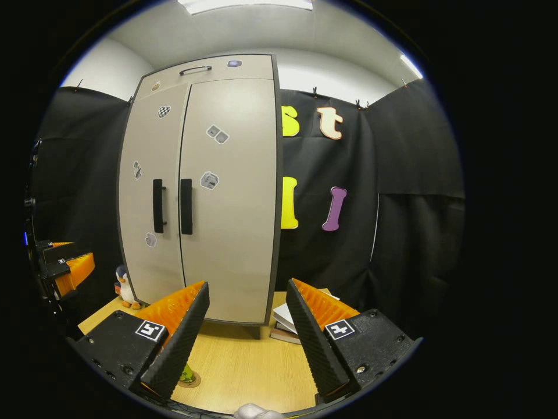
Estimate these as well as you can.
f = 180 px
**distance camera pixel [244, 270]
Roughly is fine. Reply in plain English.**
The camera is 42 cm from pixel [244, 270].

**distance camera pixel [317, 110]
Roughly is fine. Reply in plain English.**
The camera is 98 cm from pixel [317, 110].

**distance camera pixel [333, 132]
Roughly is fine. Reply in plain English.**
The camera is 100 cm from pixel [333, 132].

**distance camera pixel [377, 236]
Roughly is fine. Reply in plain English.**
The camera is 107 cm from pixel [377, 236].

